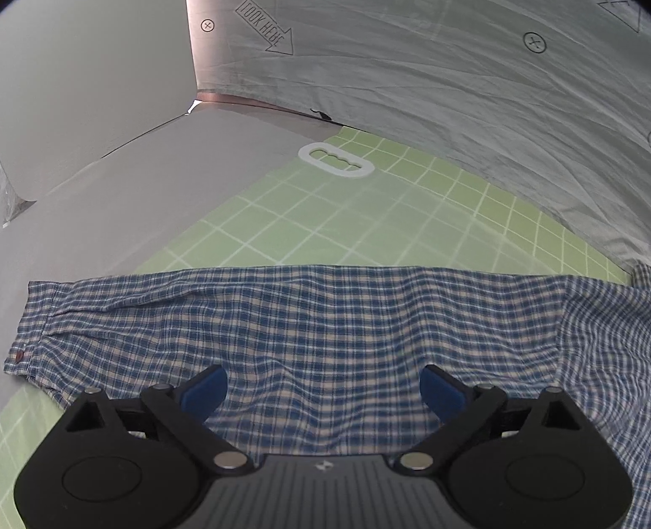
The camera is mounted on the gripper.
The point at <506, 251> has a depth from the camera of 27.3 centimetres.
The point at <531, 379> sits 18.2 centimetres from the camera.
The difference in camera distance, the point at <444, 324> minus the point at <428, 456>, is 14.9 centimetres.
In the comparison between the point at <397, 193> and the point at <299, 116>, the closer to the camera is the point at <397, 193>.
Seen from the camera, the point at <92, 351> lies at a depth of 17.2 centimetres.
